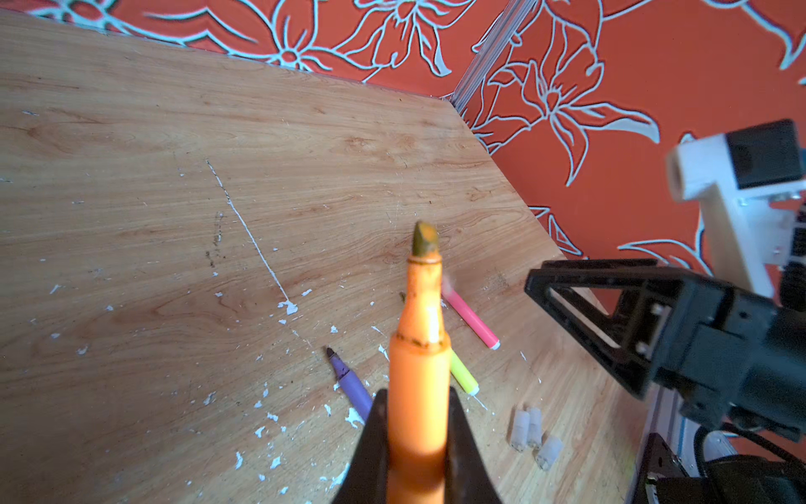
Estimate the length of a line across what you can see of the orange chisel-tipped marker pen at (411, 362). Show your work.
Actual size ≈ 1.4 cm
Edges: (389, 362), (450, 364)
Apparent size = √((450 - 389)² + (364 - 362)²) = 61 px
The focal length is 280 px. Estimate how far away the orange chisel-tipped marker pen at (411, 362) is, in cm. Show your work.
Depth = focal length × actual size / apparent size = 280 × 1.4 / 61 = 6.4 cm
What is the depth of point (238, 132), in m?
0.34
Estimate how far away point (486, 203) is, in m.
0.54
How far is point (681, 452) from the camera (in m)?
0.44
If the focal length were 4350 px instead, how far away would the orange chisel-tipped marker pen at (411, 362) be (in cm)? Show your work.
Depth = focal length × actual size / apparent size = 4350 × 1.4 / 61 = 99.8 cm
